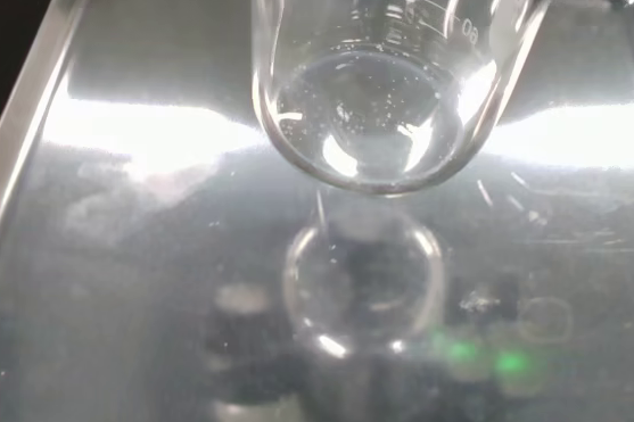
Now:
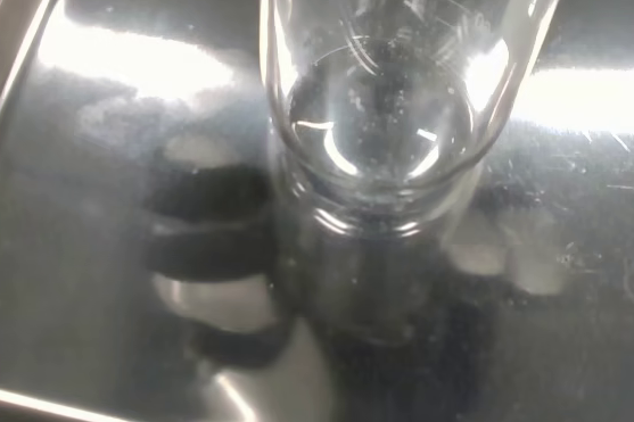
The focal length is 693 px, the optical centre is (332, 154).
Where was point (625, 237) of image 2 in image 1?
[519, 283]
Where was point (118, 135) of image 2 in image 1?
[99, 227]
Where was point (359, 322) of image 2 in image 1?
[299, 369]
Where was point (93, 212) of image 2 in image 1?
[80, 292]
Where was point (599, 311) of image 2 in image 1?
[497, 346]
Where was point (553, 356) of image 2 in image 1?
[459, 387]
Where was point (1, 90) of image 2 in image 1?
[3, 195]
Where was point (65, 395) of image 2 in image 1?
out of view
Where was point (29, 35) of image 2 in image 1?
[24, 148]
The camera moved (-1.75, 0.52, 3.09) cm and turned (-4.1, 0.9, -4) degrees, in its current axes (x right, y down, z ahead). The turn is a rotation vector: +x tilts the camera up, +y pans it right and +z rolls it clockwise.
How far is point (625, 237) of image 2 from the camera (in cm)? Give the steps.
In image 1: (519, 283)
Lens distortion: small
Corrected for the turn = (519, 283) rotated by (4.1, -0.9, 4) degrees = (498, 244)
Parallax in x = 498 - 625 = -127 px
Pixels from centre = 498 - 332 = 166 px
Depth = (focal length × move right - pixels from centre × move ahead) / parallax = (693 × (-1.75) - 166 × 3.09) / (-127) = (-1212.75 - 512.94) / (-127) = -1725.69 / (-127) = 13.6 cm
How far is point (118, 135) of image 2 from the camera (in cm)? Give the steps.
In image 1: (99, 227)
Lens distortion: small
Corrected for the turn = (99, 227) rotated by (4.1, -0.9, 4) degrees = (85, 161)
Parallax in x = 85 - 118 = -33 px
Pixels from centre = 85 - 332 = -247 px
Depth = (focal length × move right - pixels from centre × move ahead) / parallax = (693 × (-1.75) - (-247) × 3.09) / (-33) = (-1212.75 - (-763.23)) / (-33) = -449.52 / (-33) = 13.6 cm
